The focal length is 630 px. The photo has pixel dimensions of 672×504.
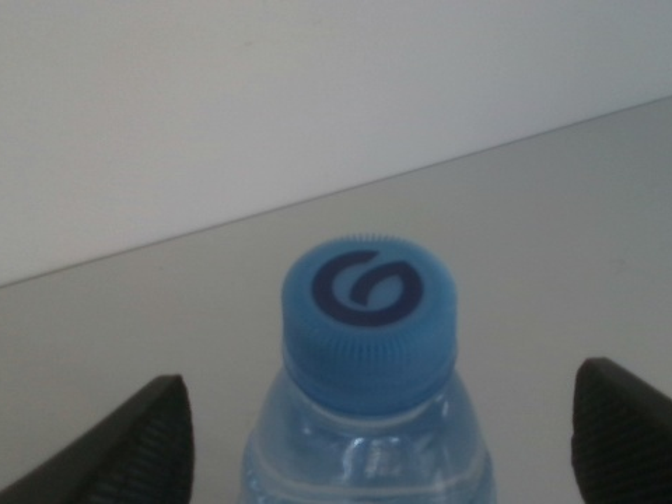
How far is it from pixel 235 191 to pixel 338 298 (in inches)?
3.73

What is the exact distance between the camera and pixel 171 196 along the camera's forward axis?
36.6cm

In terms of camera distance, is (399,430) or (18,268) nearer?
(399,430)

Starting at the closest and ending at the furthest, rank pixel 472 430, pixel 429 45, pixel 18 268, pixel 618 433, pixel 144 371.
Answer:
pixel 618 433 < pixel 472 430 < pixel 144 371 < pixel 18 268 < pixel 429 45

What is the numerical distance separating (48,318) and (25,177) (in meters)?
0.073

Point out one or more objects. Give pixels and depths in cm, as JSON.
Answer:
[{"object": "blue cap", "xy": [370, 321], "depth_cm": 33.5}]

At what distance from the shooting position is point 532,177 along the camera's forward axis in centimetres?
44.5

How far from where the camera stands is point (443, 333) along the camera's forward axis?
12.87 inches

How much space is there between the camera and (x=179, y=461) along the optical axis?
11.3cm

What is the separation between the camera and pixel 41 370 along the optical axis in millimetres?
309

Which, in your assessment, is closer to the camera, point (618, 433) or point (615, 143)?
point (618, 433)

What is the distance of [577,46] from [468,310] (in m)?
0.223

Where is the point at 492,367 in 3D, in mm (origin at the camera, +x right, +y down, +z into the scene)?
(77, 57, 311)

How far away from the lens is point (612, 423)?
3.91 inches

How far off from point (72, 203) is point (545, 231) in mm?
276

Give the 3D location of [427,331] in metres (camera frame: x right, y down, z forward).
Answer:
(0.048, 0.041, 0.328)

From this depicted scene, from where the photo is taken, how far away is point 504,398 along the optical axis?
29.6cm

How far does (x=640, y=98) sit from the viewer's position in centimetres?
50.6
